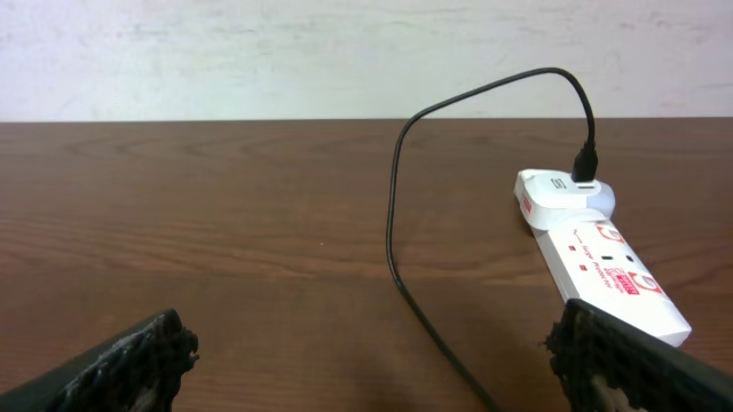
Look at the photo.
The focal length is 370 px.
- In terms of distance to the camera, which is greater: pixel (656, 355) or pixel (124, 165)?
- pixel (124, 165)
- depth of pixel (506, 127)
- ~550 millimeters
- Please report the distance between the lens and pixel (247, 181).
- ~465 millimeters
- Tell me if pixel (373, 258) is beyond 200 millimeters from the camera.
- yes
